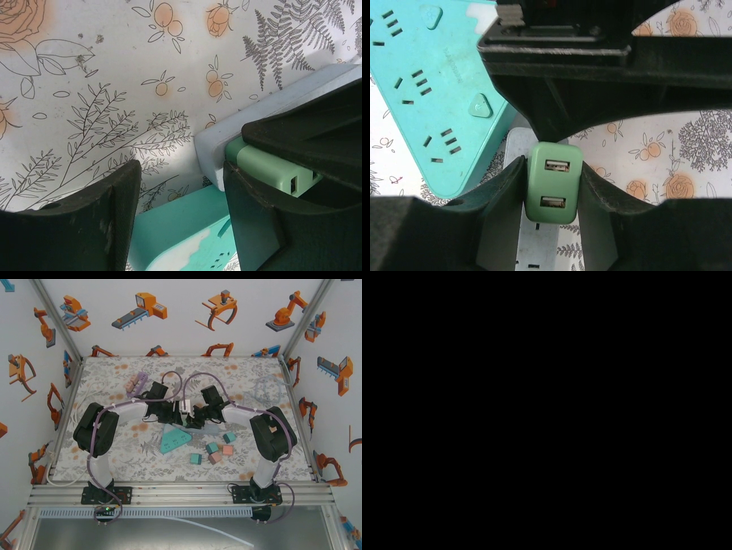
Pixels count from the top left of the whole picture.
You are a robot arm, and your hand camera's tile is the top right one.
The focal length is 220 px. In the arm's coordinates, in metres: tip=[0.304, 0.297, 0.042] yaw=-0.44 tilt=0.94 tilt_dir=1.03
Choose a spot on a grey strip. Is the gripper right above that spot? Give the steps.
Grey strip: pixel (540, 246)
Spot straight below the gripper: (549, 163)
Gap right in the image: about -0.006 m
Gap up in the image: about -0.058 m
Image right, in the arm's axes = (cos(yaw), sin(yaw)) = (cos(-0.44), sin(-0.44)) = (0.905, -0.426)
Image up, in the arm's axes = (-sin(yaw), cos(yaw)) = (0.426, 0.905)
Move = gap right * image right + gap up * image up = -0.006 * (0.905, -0.426) + (-0.058) * (0.426, 0.905) = (-0.030, -0.050) m
Target = tip + move = (0.304, 0.297) + (-0.030, -0.050) = (0.274, 0.247) m
Length of the move = sqrt((-0.030)^2 + (-0.050)^2) = 0.058 m
Lined up (within 0.02 m)? 0.058 >= 0.02, so no
